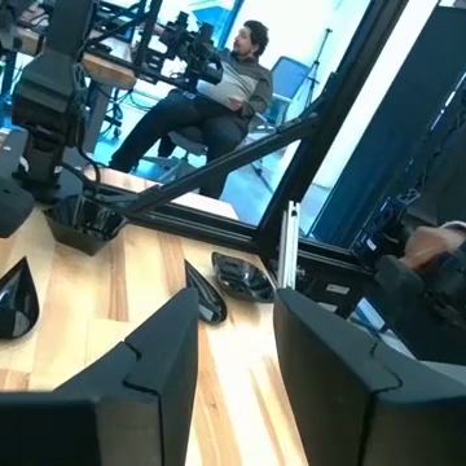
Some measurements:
| the pointed black plate @ (9, 304) approach depth from the fingertips (cm) | 23.0 |
| the pointed black plate @ (9, 304) lateral offset from jaws (cm) | left 18.0 |
